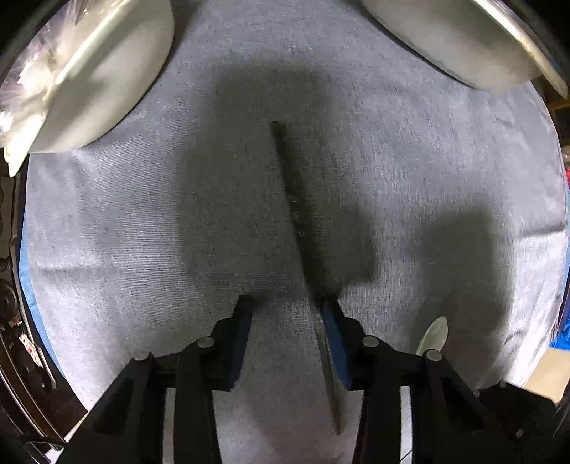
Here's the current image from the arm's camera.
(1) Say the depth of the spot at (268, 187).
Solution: 0.100 m
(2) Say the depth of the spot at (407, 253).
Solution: 0.101 m
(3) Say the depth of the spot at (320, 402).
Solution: 0.114 m
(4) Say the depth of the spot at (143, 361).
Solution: 0.056 m
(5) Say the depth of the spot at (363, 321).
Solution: 0.106 m
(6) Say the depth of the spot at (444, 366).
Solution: 0.052 m
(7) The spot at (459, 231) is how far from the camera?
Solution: 0.097 m
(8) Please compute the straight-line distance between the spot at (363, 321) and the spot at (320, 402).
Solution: 0.065 m
